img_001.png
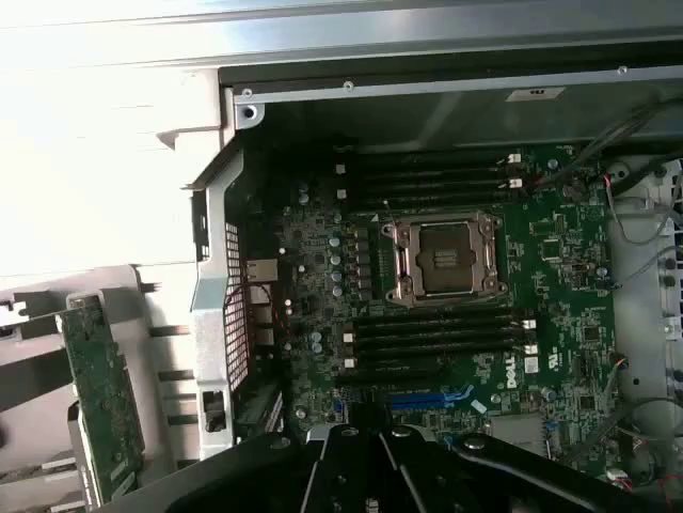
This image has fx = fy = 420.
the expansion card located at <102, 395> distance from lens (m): 0.313
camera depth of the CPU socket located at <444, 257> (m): 0.354
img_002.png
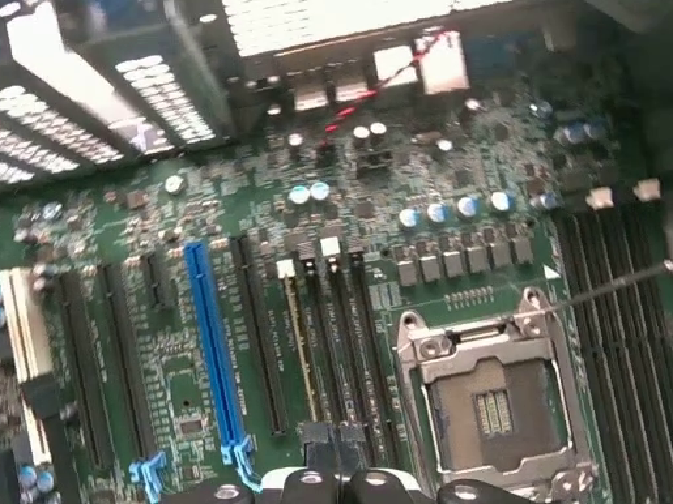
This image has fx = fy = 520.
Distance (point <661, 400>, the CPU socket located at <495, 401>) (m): 0.074
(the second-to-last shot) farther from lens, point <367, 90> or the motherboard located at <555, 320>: motherboard located at <555, 320>
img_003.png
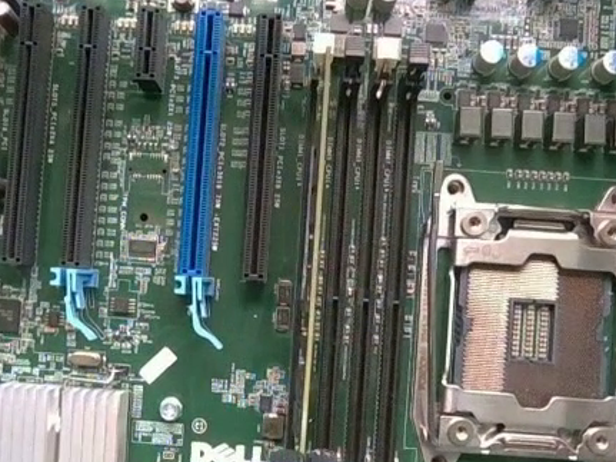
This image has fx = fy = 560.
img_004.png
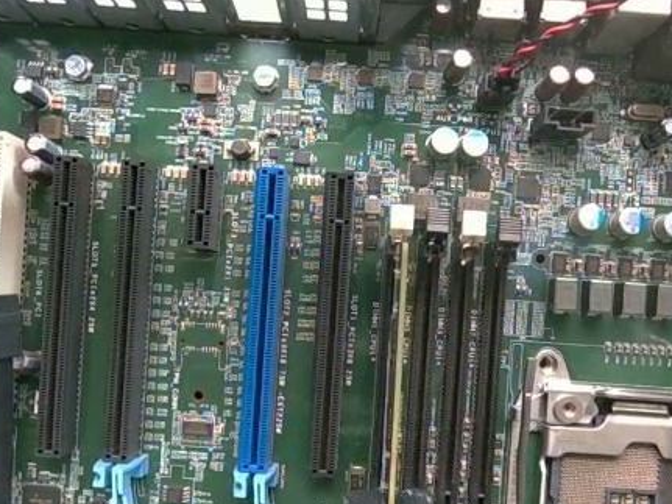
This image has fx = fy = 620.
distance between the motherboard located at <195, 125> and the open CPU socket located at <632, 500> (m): 0.178
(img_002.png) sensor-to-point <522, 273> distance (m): 0.237
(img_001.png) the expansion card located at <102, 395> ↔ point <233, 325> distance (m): 0.127
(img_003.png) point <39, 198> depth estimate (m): 0.192
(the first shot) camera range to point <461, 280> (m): 0.353
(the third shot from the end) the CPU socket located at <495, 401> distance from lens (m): 0.232
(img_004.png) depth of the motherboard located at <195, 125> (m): 0.196
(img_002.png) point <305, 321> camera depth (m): 0.231
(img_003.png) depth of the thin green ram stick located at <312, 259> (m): 0.193
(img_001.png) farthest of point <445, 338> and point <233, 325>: point <445, 338>
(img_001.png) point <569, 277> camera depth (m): 0.356
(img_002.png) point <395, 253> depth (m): 0.236
